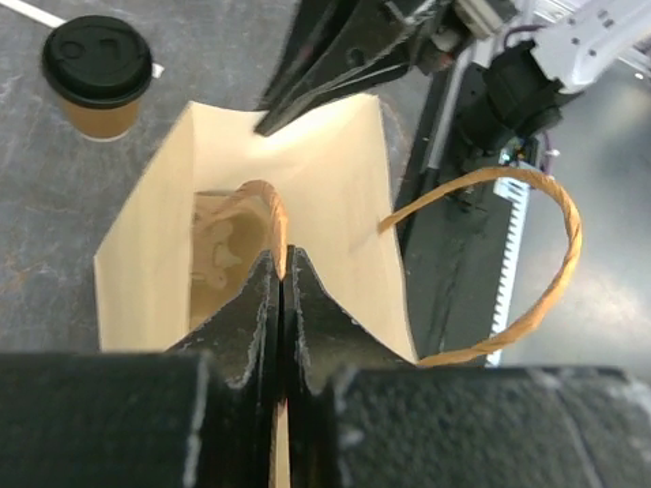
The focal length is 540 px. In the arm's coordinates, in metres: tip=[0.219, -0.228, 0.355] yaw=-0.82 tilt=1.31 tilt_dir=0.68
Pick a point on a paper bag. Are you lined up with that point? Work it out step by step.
Paper bag: pixel (324, 162)
Where the gripper would land, going straight down: (189, 375)
Offset right in the image ≈ 0.052 m
Offset up in the image ≈ 0.095 m
Image right, in the arm's axes = (cos(yaw), sin(yaw)) = (cos(-0.82), sin(-0.82)) = (0.682, -0.731)
Image up, in the arm's axes = (-sin(yaw), cos(yaw)) = (0.731, 0.682)
Move = offset right × image right + offset up × image up = 0.052 × (0.682, -0.731) + 0.095 × (0.731, 0.682) = (0.105, 0.027) m
Target = tip + move = (0.219, -0.228) + (0.105, 0.027) = (0.324, -0.201) m
Distance to move = √(0.105² + 0.027²) = 0.108 m
Lined up (within 0.02 m)? 0.108 ≥ 0.02, so no
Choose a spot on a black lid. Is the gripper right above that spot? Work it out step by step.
Black lid: pixel (97, 62)
Where the gripper would land, going straight down: (189, 375)
Offset right in the image ≈ -0.098 m
Offset up in the image ≈ 0.226 m
Image right, in the arm's axes = (cos(yaw), sin(yaw)) = (cos(-0.82), sin(-0.82)) = (0.682, -0.731)
Image up, in the arm's axes = (-sin(yaw), cos(yaw)) = (0.731, 0.682)
Move = offset right × image right + offset up × image up = -0.098 × (0.682, -0.731) + 0.226 × (0.731, 0.682) = (0.098, 0.226) m
Target = tip + move = (0.219, -0.228) + (0.098, 0.226) = (0.317, -0.002) m
Distance to move = √(0.098² + 0.226²) = 0.246 m
Lined up (within 0.02 m)? 0.246 ≥ 0.02, so no
